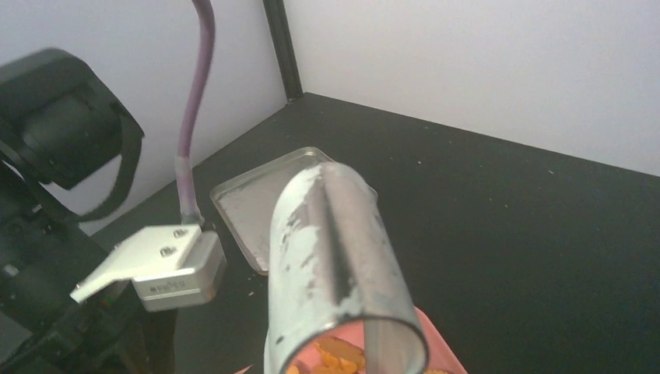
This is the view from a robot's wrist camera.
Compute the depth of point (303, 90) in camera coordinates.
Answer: ~30.6 in.
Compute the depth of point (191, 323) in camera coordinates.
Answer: ~14.0 in.
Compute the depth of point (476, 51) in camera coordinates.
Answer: ~18.9 in.
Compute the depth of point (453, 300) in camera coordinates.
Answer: ~13.0 in.
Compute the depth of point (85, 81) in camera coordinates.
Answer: ~7.5 in.
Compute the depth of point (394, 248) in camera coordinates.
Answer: ~15.4 in.
